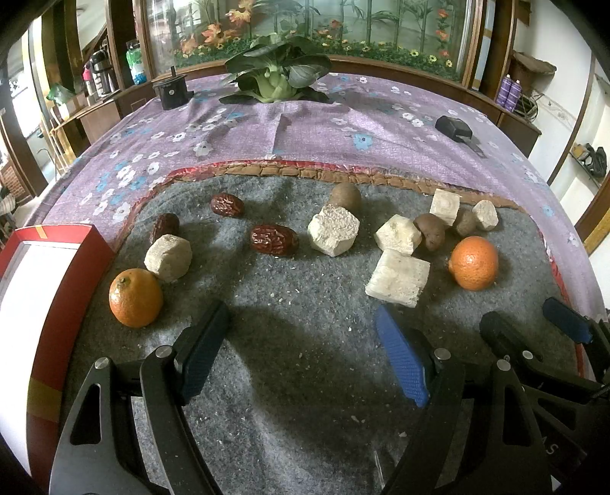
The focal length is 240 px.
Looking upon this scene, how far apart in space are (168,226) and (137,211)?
5.7 cm

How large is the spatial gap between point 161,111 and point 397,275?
49.6 cm

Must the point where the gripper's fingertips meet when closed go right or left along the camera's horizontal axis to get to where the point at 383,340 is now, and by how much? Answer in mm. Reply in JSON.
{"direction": "right", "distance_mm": 39}

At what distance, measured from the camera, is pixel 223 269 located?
0.130 m

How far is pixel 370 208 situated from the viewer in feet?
0.531

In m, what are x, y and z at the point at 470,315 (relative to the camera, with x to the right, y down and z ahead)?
(0.105, 0.042, 0.115)

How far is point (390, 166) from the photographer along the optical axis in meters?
0.198

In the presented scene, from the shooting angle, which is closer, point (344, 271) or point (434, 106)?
point (344, 271)

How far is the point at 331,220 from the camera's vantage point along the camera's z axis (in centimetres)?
13.4

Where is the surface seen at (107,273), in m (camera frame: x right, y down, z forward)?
(-0.140, 0.018, 0.125)

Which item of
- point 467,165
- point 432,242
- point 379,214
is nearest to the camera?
point 432,242

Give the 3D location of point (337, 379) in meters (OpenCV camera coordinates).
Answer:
(0.017, 0.062, 0.097)

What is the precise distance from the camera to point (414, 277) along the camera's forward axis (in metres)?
0.104

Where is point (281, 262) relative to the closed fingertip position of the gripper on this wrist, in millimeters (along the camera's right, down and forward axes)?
(-12, -27, 7)

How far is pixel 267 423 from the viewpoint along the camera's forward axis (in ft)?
0.269

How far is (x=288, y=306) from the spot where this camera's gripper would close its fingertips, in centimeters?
1.3

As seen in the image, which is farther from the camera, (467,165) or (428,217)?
(467,165)

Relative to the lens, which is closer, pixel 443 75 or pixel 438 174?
pixel 438 174

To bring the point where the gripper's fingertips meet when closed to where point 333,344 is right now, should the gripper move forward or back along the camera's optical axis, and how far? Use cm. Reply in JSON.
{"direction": "back", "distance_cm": 2.2}

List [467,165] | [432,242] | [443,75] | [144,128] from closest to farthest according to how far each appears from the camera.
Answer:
1. [432,242]
2. [467,165]
3. [144,128]
4. [443,75]

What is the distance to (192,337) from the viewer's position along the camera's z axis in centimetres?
7.9

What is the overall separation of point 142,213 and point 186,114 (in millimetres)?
258

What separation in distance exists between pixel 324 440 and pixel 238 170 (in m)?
0.190

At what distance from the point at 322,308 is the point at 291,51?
1.069ft

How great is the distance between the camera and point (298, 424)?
0.272 ft

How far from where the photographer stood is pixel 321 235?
13.1 cm

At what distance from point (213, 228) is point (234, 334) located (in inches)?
2.97
